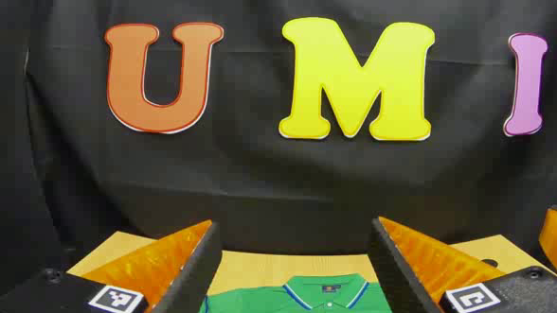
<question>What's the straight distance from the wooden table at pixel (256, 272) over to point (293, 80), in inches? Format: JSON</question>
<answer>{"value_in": 20.0}</answer>
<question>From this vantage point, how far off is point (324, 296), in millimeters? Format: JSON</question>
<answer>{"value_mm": 568}</answer>
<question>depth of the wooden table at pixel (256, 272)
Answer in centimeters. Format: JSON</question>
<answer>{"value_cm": 66.5}</answer>
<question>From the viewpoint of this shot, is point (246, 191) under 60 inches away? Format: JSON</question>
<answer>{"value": true}</answer>
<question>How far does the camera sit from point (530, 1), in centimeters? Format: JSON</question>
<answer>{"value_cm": 50.0}</answer>
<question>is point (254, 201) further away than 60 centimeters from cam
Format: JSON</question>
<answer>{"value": true}</answer>
